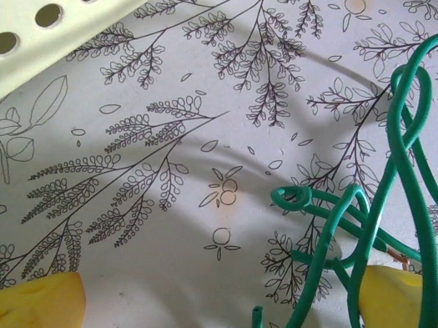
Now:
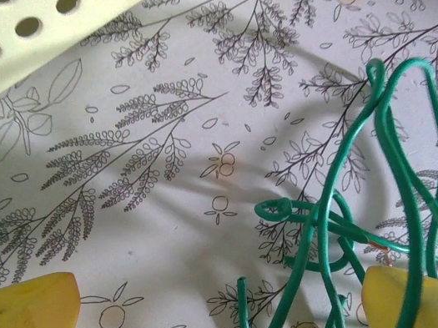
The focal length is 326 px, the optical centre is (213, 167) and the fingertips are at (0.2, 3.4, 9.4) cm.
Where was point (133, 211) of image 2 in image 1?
[124, 246]
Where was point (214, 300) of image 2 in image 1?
out of view
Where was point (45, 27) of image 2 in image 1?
[23, 43]
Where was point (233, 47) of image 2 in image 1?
[234, 60]
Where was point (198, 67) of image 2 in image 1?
[196, 83]
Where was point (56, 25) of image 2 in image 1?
[36, 40]
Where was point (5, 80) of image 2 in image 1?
out of view
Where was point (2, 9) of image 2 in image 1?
out of view
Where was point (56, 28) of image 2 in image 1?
[36, 43]
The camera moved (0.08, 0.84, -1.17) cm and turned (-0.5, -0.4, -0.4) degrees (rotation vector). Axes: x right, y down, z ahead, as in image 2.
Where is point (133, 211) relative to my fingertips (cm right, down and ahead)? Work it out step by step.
Same point in image 1: (124, 246)
Lens distortion: small
Corrected for the turn = (124, 246) rotated by (0.5, 0.4, 0.4) degrees = (126, 242)
Shift in y = 242 - 211 = 31 px
Pixels from centre = 242 - 167 = 75 px
Depth = (focal length × move down - pixels from centre × move ahead) / shift = (326 × 0.84 - 75 × (-1.17)) / 31 = (273.84 - (-87.75)) / 31 = 361.59 / 31 = 11.7 cm
Right of the camera = (x - centre x) × depth / focal length = (133 - 213) × 11.7 / 326 = -2.9 cm
Down from the camera = (y - centre y) × depth / focal length = (211 - 167) × 11.7 / 326 = 1.6 cm
From the fingertips = (right, down, depth) - fingertips = (-2.9, 1.6, 11.7) - (0.2, 3.4, 9.4) = (-3.1, -1.8, 2.3) cm
Between the fingers? no
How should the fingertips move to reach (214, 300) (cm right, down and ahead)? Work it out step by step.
Same point in image 1: out of view, so can't triangulate
Depth by eye ≈ 10.9 cm
Right of the camera = (x - centre x) × depth / focal length = (214 - 213) × 10.9 / 326 = 0.0 cm
Down from the camera = (y - centre y) × depth / focal length = (300 - 167) × 10.9 / 326 = 4.4 cm
From the fingertips = (right, down, depth) - fingertips = (0.0, 4.4, 10.9) - (0.2, 3.4, 9.4) = (-0.2, 1.0, 1.5) cm
Between the fingers? maybe
